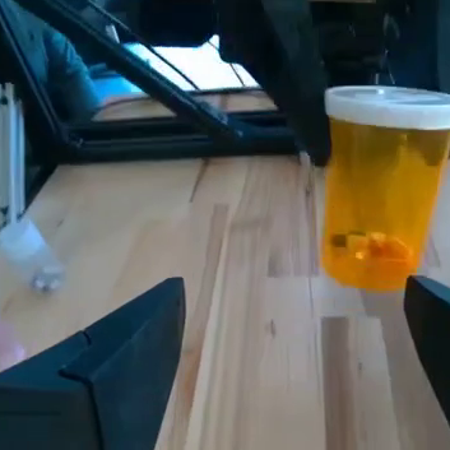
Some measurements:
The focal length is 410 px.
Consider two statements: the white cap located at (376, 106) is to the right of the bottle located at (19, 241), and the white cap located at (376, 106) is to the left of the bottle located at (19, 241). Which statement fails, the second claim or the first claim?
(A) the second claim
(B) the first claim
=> A
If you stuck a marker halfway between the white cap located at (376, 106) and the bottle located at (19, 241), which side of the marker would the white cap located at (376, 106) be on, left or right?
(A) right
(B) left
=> A
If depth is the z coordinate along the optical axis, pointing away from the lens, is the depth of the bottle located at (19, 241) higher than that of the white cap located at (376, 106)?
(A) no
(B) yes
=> B
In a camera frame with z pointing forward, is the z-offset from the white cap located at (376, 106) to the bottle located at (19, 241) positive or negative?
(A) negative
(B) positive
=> B
